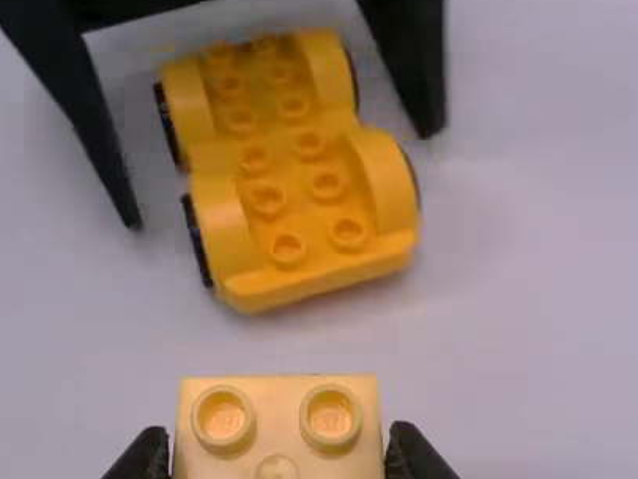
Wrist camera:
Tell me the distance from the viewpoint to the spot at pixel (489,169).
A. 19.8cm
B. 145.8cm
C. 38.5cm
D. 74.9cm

A

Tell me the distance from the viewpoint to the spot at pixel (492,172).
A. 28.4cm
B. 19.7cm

B

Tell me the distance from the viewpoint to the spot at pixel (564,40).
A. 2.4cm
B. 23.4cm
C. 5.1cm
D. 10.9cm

B

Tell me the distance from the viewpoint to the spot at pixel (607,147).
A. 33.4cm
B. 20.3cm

B

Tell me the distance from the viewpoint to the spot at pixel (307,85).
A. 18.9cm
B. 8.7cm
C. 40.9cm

A

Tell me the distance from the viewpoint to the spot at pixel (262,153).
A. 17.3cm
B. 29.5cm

A

